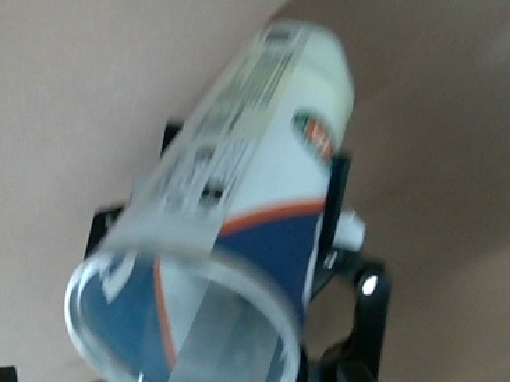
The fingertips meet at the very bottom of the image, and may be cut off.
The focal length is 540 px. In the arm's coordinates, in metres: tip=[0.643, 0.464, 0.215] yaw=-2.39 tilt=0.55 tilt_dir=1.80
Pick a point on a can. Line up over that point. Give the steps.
Can: at (188, 300)
Where the gripper would land: (197, 329)
Offset right in the picture ≈ -0.004 m
Offset up in the picture ≈ 0.008 m
Picture right, in the arm's axes = (cos(yaw), sin(yaw)) = (cos(-2.39), sin(-2.39)) = (-0.731, -0.683)
Picture up, in the arm's axes = (-sin(yaw), cos(yaw)) = (0.683, -0.731)
Move = offset right × picture right + offset up × picture up = -0.004 × (-0.731, -0.683) + 0.008 × (0.683, -0.731) = (0.008, -0.003) m
New position = tip + move = (0.643, 0.464) + (0.008, -0.003) = (0.651, 0.461) m
Length of the move = √(0.008² + (-0.003)²) = 0.009 m
Lined up before moving (within 0.02 m)? 0.009 < 0.02, so yes
